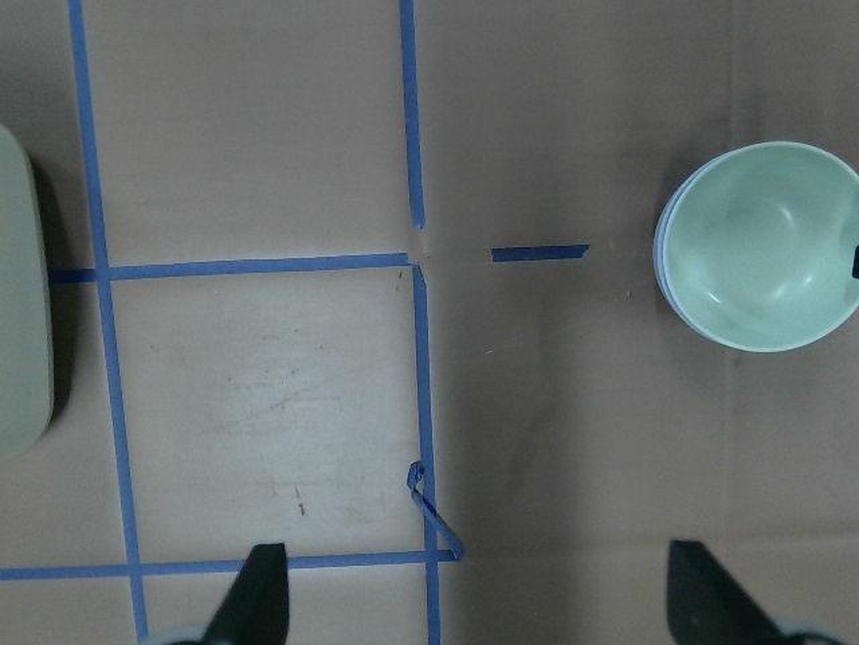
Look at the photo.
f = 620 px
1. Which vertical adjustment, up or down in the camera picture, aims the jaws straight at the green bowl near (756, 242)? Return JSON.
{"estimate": "up"}
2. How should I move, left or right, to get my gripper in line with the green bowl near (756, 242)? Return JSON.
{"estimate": "right"}
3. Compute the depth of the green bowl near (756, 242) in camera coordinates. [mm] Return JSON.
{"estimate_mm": 463}
